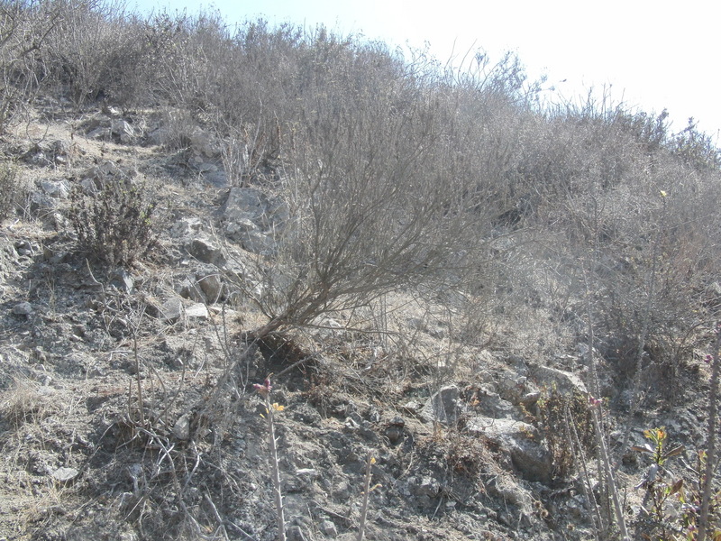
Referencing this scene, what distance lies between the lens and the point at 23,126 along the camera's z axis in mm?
5305

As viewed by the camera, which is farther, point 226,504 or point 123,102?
point 123,102

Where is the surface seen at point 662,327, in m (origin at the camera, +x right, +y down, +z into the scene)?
(2.53, 0.48, 5.02)

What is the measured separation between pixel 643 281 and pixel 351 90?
3.88 meters

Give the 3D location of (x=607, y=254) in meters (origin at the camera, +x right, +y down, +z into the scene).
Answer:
(2.49, -0.16, 6.03)

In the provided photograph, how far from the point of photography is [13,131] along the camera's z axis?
5129 mm

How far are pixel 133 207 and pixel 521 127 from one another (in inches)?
187

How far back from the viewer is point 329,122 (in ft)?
12.1

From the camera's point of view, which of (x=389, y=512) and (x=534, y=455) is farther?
(x=534, y=455)

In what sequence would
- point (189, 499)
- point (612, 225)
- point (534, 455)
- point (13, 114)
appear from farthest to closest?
1. point (612, 225)
2. point (13, 114)
3. point (534, 455)
4. point (189, 499)

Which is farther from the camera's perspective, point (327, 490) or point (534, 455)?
point (534, 455)

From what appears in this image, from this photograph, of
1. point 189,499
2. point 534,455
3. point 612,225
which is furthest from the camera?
point 612,225

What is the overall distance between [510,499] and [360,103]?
3412 millimetres

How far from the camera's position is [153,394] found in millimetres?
2779

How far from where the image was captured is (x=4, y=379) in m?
2.93

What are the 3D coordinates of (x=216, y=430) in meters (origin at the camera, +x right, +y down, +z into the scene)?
(-0.69, 0.77, 2.88)

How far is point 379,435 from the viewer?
3365mm

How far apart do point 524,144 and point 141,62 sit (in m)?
4.65

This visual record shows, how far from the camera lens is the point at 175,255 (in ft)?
14.2

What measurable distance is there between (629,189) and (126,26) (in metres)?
6.52

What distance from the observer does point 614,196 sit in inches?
265

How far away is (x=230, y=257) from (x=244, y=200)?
1157 mm

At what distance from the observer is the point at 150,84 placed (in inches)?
274
